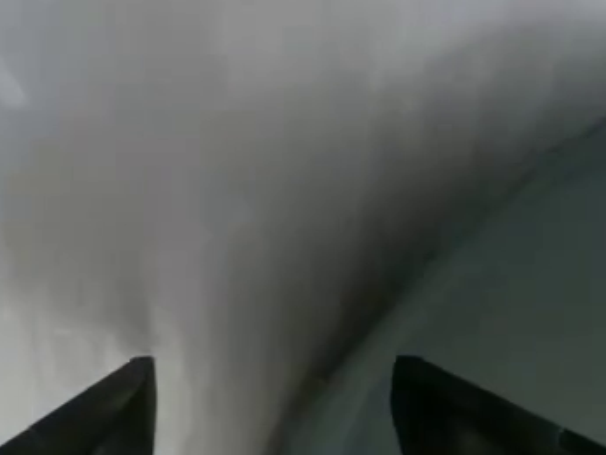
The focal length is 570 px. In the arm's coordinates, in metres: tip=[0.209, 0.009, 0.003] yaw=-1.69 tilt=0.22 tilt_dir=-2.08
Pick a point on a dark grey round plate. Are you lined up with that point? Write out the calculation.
Dark grey round plate: at (594, 373)
Going straight down, the gripper lands at: (268, 356)
Error right in the picture: about 0.077 m
Error up in the picture: about -0.009 m
Picture right, in the arm's axes = (cos(yaw), sin(yaw)) = (cos(-1.69), sin(-1.69)) = (-0.119, -0.993)
Picture up, in the arm's axes = (-sin(yaw), cos(yaw)) = (0.993, -0.119)
Move = error right * picture right + error up * picture up = 0.077 * (-0.119, -0.993) + (-0.009) * (0.993, -0.119) = (-0.018, -0.075) m
Goal = tip + move = (0.209, 0.009) + (-0.018, -0.075) = (0.191, -0.066) m
Distance to move = sqrt((-0.018)^2 + (-0.075)^2) = 0.077 m
Lined up (within 0.02 m)? 0.077 >= 0.02, so no
